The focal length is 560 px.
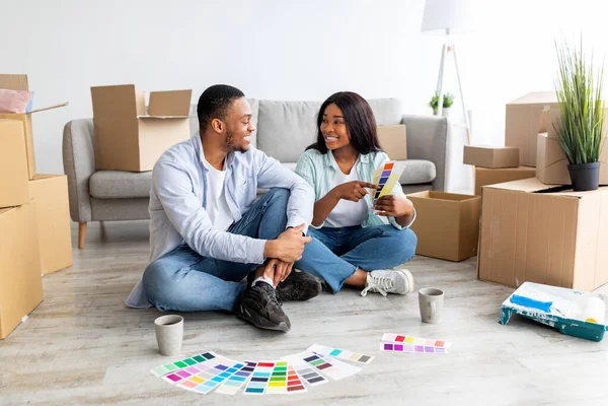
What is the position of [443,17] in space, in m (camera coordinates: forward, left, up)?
(4.04, -1.00, 1.33)

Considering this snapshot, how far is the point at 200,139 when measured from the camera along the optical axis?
1.99 metres

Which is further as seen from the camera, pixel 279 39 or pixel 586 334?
pixel 279 39

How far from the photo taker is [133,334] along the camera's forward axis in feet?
6.07

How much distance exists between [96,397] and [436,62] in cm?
413

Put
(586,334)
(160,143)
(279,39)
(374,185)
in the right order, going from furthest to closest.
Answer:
1. (279,39)
2. (160,143)
3. (374,185)
4. (586,334)

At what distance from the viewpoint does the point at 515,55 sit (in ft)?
16.5

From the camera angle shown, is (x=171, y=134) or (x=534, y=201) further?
(x=171, y=134)

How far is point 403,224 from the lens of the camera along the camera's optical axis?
2.24 meters

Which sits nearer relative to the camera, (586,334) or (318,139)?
(586,334)

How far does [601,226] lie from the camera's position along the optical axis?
2207mm

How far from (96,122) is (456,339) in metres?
2.29

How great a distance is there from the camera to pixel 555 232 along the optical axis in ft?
6.96

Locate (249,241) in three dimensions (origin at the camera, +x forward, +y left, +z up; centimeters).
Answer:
(181, 17, -12)

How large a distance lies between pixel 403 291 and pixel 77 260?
1652 mm

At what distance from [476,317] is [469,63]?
3.54 m

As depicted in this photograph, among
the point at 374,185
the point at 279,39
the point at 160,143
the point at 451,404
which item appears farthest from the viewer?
the point at 279,39

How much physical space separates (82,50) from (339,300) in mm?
2888

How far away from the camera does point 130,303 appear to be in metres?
2.09

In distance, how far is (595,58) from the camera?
4.46m

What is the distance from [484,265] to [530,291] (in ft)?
1.24

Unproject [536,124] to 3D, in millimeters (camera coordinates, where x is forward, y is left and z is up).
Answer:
(2771, -1147, 387)

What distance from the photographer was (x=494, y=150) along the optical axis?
8.95 feet
